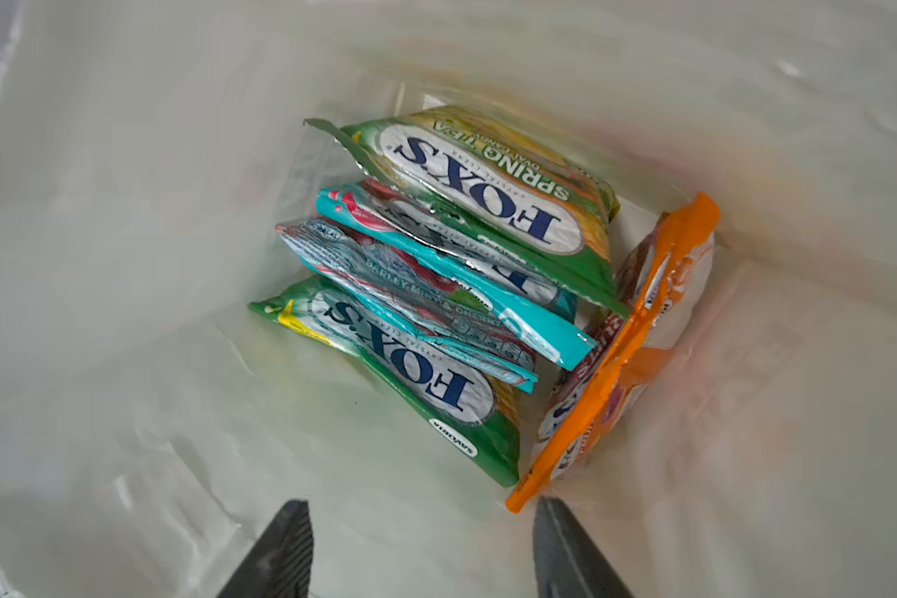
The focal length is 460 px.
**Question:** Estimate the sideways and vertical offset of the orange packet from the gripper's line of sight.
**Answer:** 0.10 meters to the right / 0.00 meters up

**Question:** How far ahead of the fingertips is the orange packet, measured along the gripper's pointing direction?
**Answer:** about 0.10 meters

